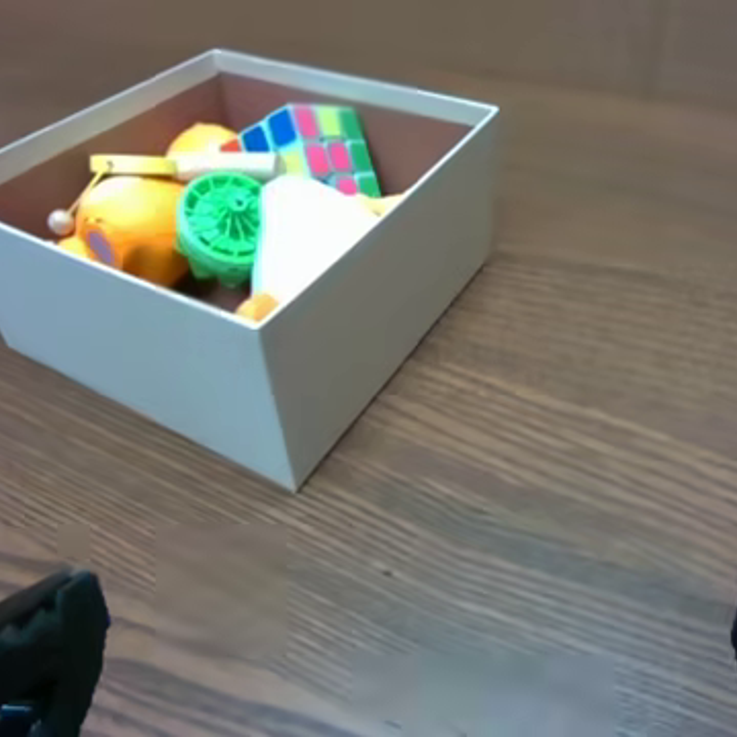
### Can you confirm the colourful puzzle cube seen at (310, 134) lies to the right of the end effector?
no

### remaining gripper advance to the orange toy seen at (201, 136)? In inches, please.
Looking down the gripper's axis, the fingertips are behind the orange toy seen at (201, 136) by 13 inches.

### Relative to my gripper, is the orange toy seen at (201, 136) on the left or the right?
From the hand's current position, the orange toy seen at (201, 136) is to the left.

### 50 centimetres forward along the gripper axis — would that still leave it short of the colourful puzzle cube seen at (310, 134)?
no

